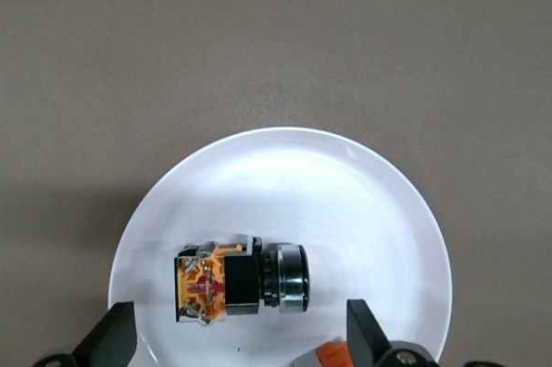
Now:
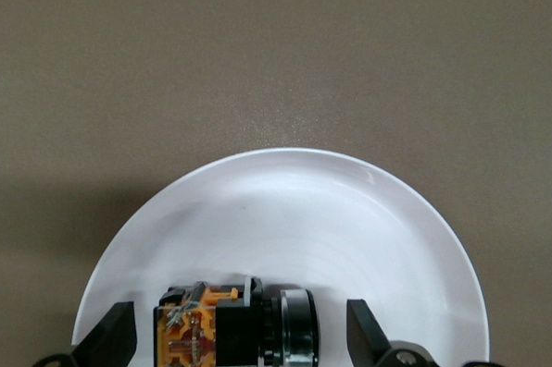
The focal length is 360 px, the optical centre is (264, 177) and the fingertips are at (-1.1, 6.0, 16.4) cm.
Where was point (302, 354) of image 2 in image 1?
[294, 294]
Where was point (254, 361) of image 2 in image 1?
[256, 300]
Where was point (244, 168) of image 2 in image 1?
[244, 146]
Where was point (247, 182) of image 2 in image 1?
[247, 157]
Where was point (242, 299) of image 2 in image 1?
[245, 251]
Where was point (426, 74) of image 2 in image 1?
[399, 63]
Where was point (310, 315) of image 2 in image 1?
[301, 264]
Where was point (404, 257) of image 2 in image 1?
[382, 220]
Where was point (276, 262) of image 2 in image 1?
[273, 224]
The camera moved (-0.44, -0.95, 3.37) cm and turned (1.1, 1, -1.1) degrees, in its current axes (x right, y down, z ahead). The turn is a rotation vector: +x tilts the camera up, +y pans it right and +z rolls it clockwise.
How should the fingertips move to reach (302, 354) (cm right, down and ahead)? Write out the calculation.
Match in image 1: (294, 294)
Lens distortion: small
Corrected for the turn = (294, 294) rotated by (-1.1, -1, 1.1) degrees = (286, 302)
Shift in y = 302 - 354 = -52 px
Pixels from centre = 302 - 177 = 125 px
Depth = (focal length * move down - pixels from centre * move ahead) / shift = (360 * (-0.95) - 125 * 3.37) / (-52) = (-342 - 421.25) / (-52) = -763.25 / (-52) = 14.7 cm
Right of the camera = (x - centre x) * depth / focal length = (302 - 264) * 14.7 / 360 = 1.6 cm
Down from the camera = (y - centre y) * depth / focal length = (354 - 177) * 14.7 / 360 = 7.2 cm
From the fingertips = (right, down, depth) - fingertips = (1.6, 7.2, 14.7) - (-1.1, 6.0, 16.4) = (2.7, 1.2, -1.7) cm
Is that point where the fingertips would close? maybe
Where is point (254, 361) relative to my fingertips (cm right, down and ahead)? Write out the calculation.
Match in image 1: (256, 300)
Lens distortion: small
Corrected for the turn = (256, 300) rotated by (-1.1, -1, 1.1) degrees = (247, 308)
Shift in y = 308 - 361 = -53 px
Pixels from centre = 308 - 177 = 131 px
Depth = (focal length * move down - pixels from centre * move ahead) / shift = (360 * (-0.95) - 131 * 3.37) / (-53) = (-342 - 441.47) / (-53) = -783.47 / (-53) = 14.8 cm
Right of the camera = (x - centre x) * depth / focal length = (254 - 264) * 14.8 / 360 = -0.4 cm
Down from the camera = (y - centre y) * depth / focal length = (361 - 177) * 14.8 / 360 = 7.6 cm
From the fingertips = (right, down, depth) - fingertips = (-0.4, 7.6, 14.8) - (-1.1, 6.0, 16.4) = (0.7, 1.6, -1.6) cm
Is that point where the fingertips would close? maybe
